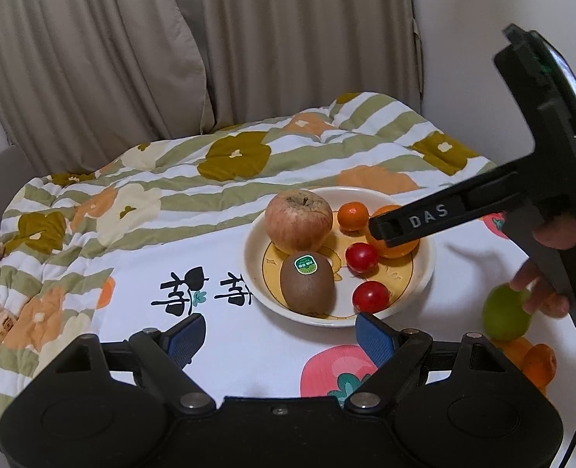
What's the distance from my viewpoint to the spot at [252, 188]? 79.2 centimeters
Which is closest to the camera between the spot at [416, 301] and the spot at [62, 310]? the spot at [416, 301]
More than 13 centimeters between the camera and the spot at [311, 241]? yes
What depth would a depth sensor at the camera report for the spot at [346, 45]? 110.4 centimeters
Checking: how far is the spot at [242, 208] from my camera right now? 73.5 centimeters
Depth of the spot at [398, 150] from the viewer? 78.4 centimeters
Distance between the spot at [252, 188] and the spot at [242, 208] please 8.6 centimeters
